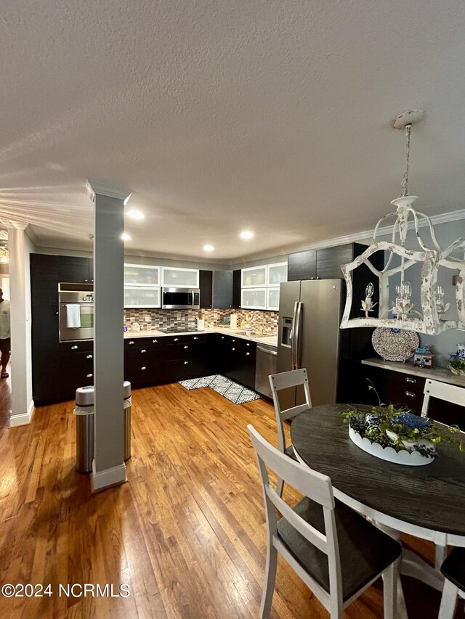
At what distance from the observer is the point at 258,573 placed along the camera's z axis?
1.50m

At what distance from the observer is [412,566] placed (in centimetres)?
145

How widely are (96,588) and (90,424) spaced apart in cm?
119

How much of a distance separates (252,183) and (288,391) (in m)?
2.61

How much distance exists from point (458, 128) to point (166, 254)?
14.4ft

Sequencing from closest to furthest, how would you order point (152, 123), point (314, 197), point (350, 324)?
point (152, 123) < point (350, 324) < point (314, 197)

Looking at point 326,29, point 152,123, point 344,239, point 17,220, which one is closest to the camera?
point 326,29

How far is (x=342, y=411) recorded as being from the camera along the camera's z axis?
1851mm

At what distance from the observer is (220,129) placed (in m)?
1.33

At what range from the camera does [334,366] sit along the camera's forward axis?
2.91 meters

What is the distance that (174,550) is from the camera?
163cm

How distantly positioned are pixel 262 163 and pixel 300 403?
2.80 metres

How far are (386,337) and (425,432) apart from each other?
170 cm

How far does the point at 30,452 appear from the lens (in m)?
2.61

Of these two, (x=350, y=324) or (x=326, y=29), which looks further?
(x=350, y=324)

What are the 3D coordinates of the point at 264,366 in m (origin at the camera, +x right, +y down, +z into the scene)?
(0.51, 0.90, 4.10)

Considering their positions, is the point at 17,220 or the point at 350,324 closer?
the point at 350,324

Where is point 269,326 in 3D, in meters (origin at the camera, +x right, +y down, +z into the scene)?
(0.70, 0.32, 5.02)

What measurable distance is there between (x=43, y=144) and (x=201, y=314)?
4.47 metres

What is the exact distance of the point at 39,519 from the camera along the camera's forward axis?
1835 millimetres

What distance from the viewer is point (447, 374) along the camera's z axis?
95.1 inches

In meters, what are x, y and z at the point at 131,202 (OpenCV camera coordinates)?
(-0.92, -0.98, 2.39)

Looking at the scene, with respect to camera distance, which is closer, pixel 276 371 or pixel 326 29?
pixel 326 29
